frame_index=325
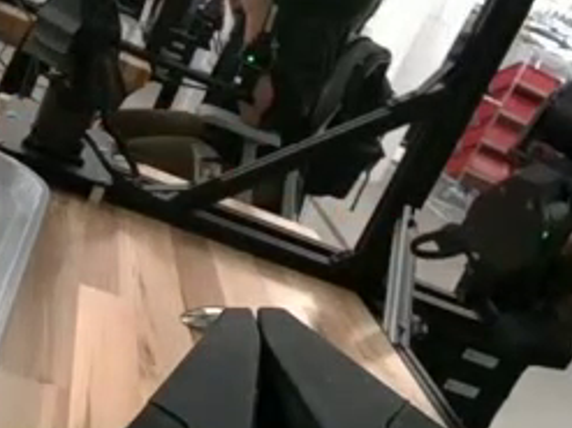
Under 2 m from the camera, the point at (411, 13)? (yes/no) No.
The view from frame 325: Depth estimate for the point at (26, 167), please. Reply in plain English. The camera is 0.70 m from the point at (26, 167).
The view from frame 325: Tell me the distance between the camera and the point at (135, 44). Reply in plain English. Looks like 1.86 m.
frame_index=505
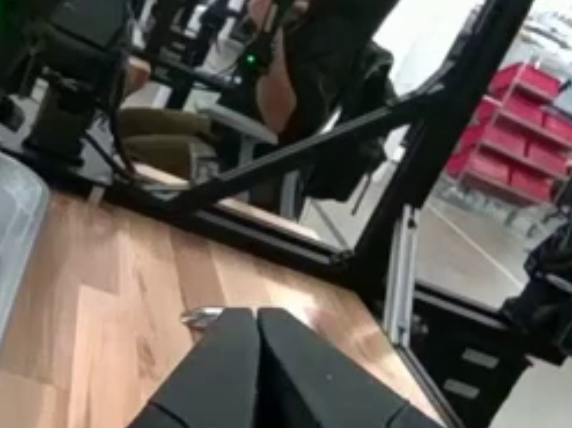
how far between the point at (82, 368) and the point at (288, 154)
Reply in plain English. About 0.39 m apart.
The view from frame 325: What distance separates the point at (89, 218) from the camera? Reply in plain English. It's roughly 0.68 m from the lens.
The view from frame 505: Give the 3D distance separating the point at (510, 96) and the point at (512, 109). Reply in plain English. Approximately 0.09 m.
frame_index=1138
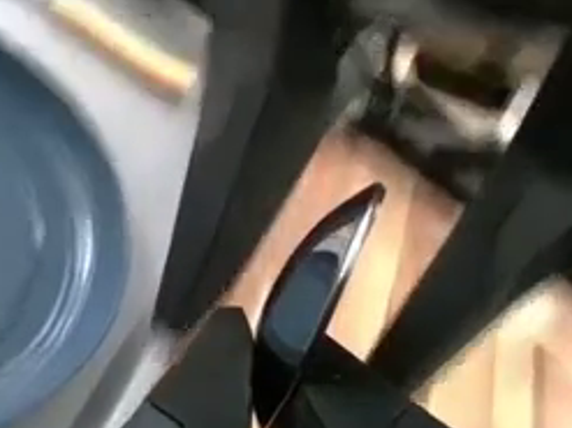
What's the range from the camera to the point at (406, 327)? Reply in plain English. It's 0.13 m away.
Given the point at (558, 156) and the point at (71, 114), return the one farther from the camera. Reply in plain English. The point at (71, 114) sits farther back.
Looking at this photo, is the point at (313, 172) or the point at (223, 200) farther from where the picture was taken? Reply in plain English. The point at (313, 172) is further.
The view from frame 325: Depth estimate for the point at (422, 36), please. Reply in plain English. The depth is 4.97 m.
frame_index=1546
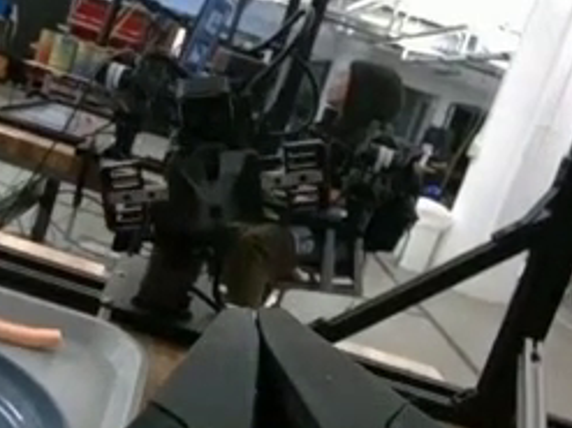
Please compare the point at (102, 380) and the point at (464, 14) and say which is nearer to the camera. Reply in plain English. The point at (102, 380) is closer to the camera.
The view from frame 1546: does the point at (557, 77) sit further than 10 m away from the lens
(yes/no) No.
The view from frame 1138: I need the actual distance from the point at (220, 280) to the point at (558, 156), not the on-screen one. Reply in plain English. Just about 0.06 m.
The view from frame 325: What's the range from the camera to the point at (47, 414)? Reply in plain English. Around 0.40 m.
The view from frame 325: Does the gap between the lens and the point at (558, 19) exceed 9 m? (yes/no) No.
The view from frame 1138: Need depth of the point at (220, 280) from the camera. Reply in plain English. The point at (220, 280) sits about 0.15 m away.
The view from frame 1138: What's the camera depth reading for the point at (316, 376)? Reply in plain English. Estimated at 0.08 m.
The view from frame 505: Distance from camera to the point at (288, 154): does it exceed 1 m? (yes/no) No.
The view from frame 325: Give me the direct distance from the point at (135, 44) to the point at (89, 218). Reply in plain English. roughly 1.27 m
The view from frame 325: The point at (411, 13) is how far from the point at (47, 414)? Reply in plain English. 4.85 m or so.
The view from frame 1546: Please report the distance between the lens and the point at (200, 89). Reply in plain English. Approximately 0.61 m.
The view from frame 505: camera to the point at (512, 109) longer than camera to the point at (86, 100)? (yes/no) Yes.
